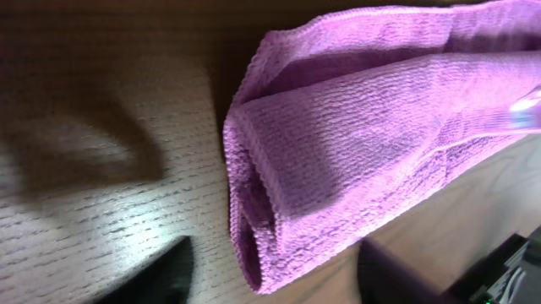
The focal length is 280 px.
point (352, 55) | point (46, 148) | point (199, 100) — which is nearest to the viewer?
point (46, 148)

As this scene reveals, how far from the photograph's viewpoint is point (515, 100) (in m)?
0.208

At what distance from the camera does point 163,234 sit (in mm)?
119

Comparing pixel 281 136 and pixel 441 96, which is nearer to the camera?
pixel 281 136

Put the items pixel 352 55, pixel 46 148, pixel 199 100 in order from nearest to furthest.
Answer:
pixel 46 148 → pixel 199 100 → pixel 352 55

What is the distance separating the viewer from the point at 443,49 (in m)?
0.164

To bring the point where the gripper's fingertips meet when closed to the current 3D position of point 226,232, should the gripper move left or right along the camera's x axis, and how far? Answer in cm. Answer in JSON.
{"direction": "left", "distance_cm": 2.2}

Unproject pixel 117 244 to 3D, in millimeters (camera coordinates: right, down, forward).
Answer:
(-62, 37, 109)

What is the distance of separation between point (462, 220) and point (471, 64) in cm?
23.8

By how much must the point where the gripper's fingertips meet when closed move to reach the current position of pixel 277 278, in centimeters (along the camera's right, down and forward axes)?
(0.3, 1.9, 1.9)

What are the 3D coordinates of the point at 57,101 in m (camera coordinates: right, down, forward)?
(-0.066, -0.016, 0.083)

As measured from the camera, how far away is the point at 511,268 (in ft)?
1.488

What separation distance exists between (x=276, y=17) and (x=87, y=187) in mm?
96

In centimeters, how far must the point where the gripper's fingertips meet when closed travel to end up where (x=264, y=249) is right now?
1.0

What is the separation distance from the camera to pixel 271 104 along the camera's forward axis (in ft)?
0.316

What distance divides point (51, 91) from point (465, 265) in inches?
19.84

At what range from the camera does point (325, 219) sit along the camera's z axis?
110 millimetres

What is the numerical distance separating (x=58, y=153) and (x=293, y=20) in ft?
0.328

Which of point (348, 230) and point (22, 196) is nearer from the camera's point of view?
point (22, 196)

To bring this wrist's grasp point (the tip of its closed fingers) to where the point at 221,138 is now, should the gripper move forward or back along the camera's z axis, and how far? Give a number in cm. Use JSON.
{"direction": "forward", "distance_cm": 2.2}

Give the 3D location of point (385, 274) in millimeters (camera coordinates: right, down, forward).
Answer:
(28, 30, 67)

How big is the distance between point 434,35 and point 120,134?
6.57 inches

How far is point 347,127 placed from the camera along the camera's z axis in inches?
4.16

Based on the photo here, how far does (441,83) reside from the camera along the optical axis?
0.460 feet

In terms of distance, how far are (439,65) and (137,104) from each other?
143 mm

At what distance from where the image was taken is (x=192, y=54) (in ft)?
0.325
